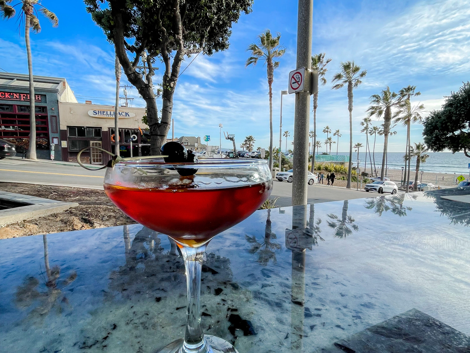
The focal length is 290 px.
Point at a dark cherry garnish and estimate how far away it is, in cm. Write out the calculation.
Pixel: (179, 157)
Edges: (165, 143), (195, 172)
Span in the image = sqrt((195 - 165)^2 + (172 - 143)^2) = 42 px
Actual span: about 2.5 cm
Depth = focal length * actual span / span in the image = 290 * 2.5 / 42 = 17.3 cm
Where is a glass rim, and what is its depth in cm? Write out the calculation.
Pixel: (192, 165)
Edges: (114, 165), (267, 163)
Span in the image = sqrt((267 - 114)^2 + (165 - 163)^2) = 153 px
Actual span: about 8.9 cm
Depth = focal length * actual span / span in the image = 290 * 8.9 / 153 = 16.9 cm
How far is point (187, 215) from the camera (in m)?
0.163
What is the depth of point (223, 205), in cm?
16.5
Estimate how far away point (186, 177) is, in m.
0.166
